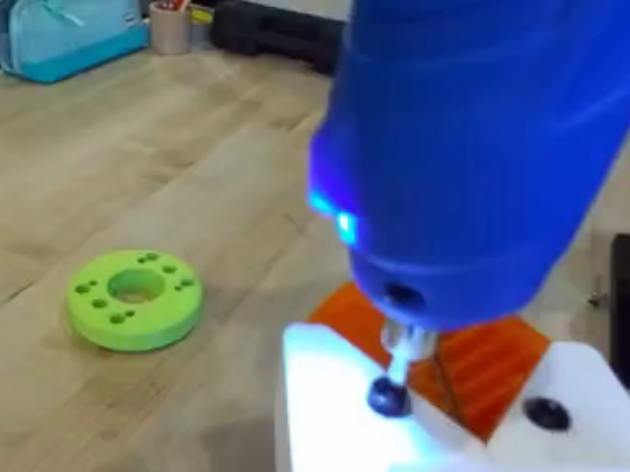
Report the depth value at the surface at column 185, row 334. Tell me briefly. I'd say 15.4 inches.
Estimate, in the real 3D scene, the distance from the surface at column 185, row 334 to the surface at column 241, row 220. Tell me briefly. Roughly 5.9 inches in a straight line.
How far away from the viewer does the surface at column 516, row 172 sit? Tell me briefly. It's 3.6 inches away.
